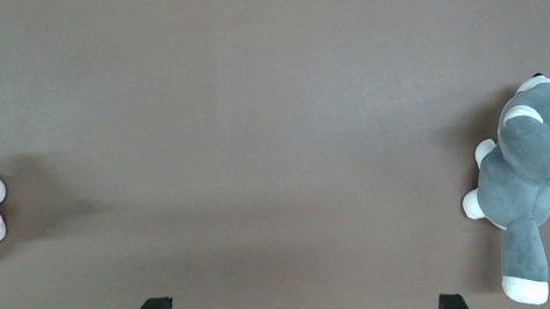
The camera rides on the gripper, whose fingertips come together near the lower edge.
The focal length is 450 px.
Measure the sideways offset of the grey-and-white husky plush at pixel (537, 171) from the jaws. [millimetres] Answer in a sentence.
Laterally, the grey-and-white husky plush at pixel (537, 171) lies away from the gripper tips by 245mm right.

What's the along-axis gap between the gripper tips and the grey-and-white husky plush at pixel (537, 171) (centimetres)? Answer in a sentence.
In the pointing direction, the distance still to close between the jaws and the grey-and-white husky plush at pixel (537, 171) is 34.8cm.

